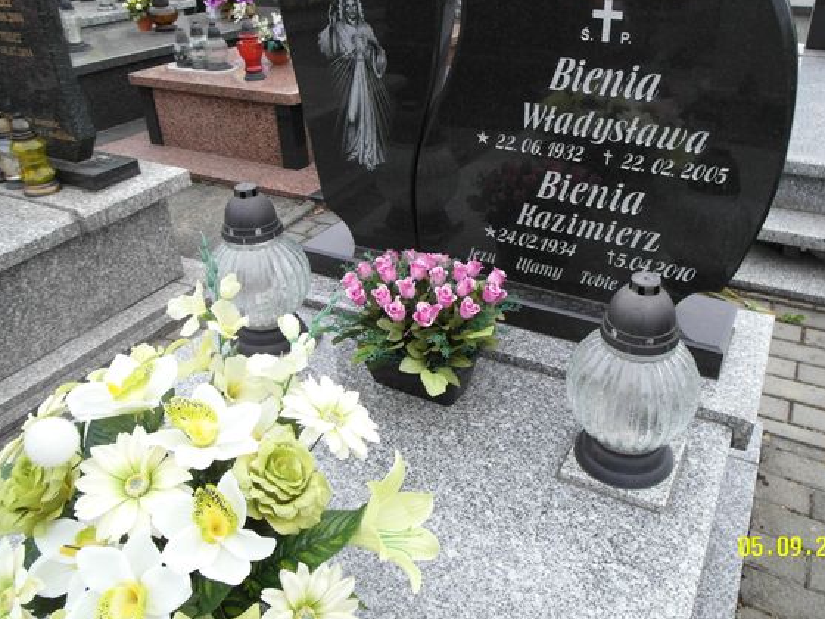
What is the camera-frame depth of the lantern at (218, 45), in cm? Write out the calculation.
Edges: (211, 21), (220, 70)
Physical span parallel to the image plane ≈ 28.6 cm
Span in pixels = sqrt((220 - 211)^2 + (70 - 21)^2) = 50 px
Focal length ≈ 650 px
Distance from the camera = focal length * physical span / span in pixels = 650 * 28.6 / 50 = 371.8 cm
